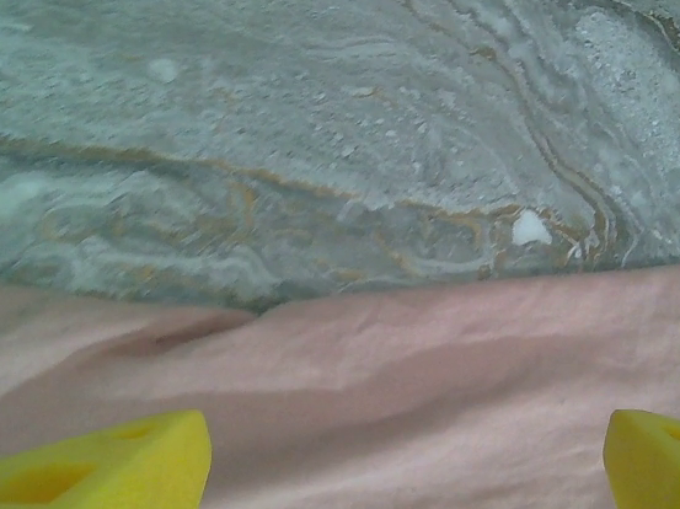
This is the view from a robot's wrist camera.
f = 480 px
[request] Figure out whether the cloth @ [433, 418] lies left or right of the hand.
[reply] The cloth @ [433, 418] lies to the gripper's right.
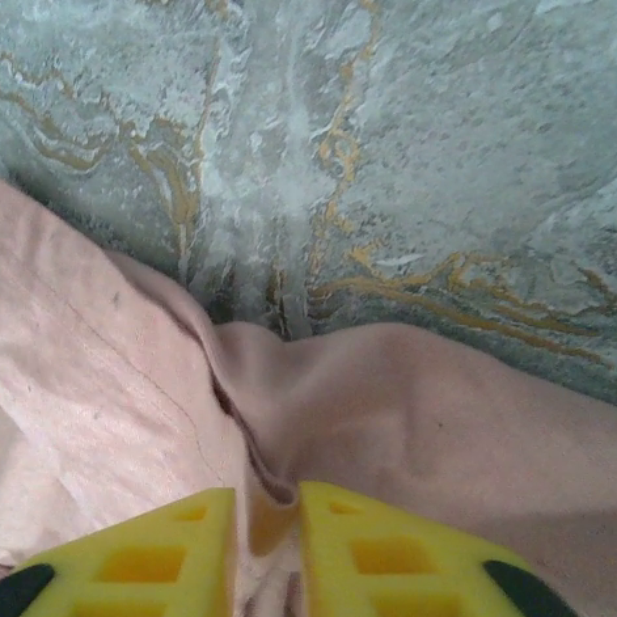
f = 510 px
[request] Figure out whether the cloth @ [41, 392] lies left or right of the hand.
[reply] The cloth @ [41, 392] lies to the gripper's left.
